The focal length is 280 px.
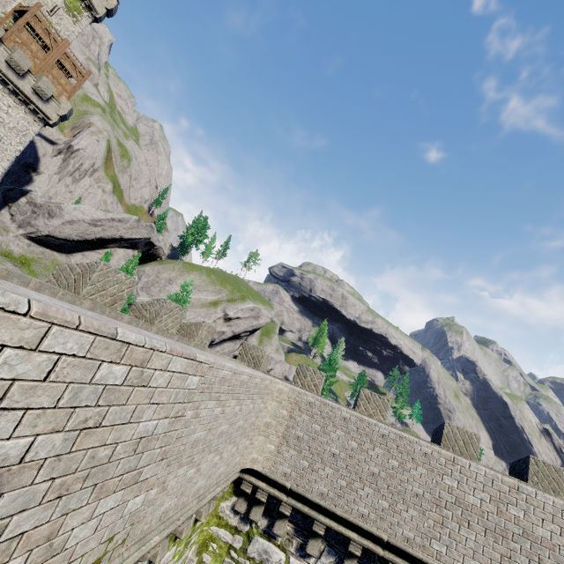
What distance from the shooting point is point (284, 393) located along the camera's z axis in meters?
8.88

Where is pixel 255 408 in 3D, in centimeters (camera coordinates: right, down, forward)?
(-72, 338, 753)

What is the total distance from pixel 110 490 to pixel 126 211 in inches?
2814

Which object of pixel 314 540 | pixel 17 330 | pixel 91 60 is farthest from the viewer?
pixel 91 60

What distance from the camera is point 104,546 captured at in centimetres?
310

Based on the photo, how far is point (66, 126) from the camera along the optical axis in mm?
58406

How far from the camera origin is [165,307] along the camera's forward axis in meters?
9.59

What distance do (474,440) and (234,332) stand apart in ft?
138

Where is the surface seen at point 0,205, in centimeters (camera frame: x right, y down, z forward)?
(-3551, -961, 3556)

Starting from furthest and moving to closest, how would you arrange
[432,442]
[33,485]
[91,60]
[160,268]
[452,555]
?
[91,60], [160,268], [432,442], [452,555], [33,485]

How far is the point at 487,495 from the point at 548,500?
1.38 metres

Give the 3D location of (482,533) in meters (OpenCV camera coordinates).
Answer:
(4.99, 6.26, 7.02)

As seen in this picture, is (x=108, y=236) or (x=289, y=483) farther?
(x=108, y=236)

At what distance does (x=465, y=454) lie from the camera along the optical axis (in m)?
11.1

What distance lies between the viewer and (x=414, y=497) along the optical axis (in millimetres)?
7504

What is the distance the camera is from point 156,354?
9.68ft

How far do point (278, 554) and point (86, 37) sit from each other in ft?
352

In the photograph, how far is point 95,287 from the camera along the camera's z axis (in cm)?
690

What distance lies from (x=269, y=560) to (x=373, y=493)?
138 inches

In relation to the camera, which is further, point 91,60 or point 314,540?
point 91,60

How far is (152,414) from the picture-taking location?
10.5ft

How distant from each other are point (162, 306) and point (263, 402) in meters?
4.62

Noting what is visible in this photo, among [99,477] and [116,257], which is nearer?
[99,477]
